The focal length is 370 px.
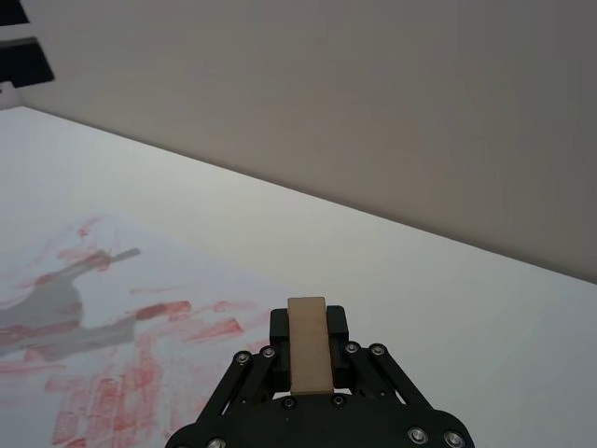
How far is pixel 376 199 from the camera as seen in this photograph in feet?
1.343

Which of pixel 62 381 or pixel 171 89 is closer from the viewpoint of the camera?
pixel 62 381

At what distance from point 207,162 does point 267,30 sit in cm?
20.0

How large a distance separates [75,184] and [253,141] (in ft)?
0.756

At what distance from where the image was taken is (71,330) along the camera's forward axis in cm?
27.3

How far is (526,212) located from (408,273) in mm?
130

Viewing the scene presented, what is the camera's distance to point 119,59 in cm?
51.5

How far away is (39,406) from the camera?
8.89 inches

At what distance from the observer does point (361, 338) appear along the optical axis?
272 mm

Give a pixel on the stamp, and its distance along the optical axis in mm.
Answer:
(310,344), 147 mm

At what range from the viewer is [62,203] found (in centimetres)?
41.7

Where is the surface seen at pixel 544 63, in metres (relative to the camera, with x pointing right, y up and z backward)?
(0.195, 0.128, -0.290)

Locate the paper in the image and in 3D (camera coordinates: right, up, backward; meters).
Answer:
(104, 374), at (-0.132, -0.101, -0.244)

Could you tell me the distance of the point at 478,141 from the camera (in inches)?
13.23

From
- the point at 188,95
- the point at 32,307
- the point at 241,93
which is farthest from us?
the point at 188,95

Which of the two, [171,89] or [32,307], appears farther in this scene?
[171,89]

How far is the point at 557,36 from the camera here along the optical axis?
280mm

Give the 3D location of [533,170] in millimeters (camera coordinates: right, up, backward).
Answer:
(208, 48, -325)

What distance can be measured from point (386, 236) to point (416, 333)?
0.119 meters
